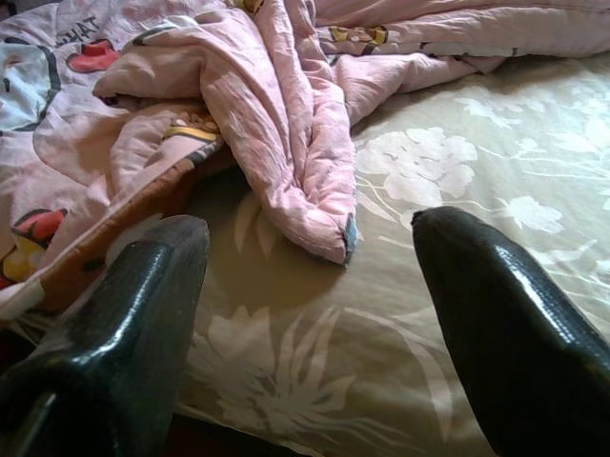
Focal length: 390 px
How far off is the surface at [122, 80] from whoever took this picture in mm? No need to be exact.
332 millimeters

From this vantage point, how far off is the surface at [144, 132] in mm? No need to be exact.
303 millimeters

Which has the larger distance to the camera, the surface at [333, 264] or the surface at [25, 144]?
The surface at [25, 144]

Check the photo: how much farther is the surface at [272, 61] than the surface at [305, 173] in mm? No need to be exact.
54 millimeters

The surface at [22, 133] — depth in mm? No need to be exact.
368 millimeters

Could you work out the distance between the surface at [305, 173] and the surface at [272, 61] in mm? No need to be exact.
130 millimeters

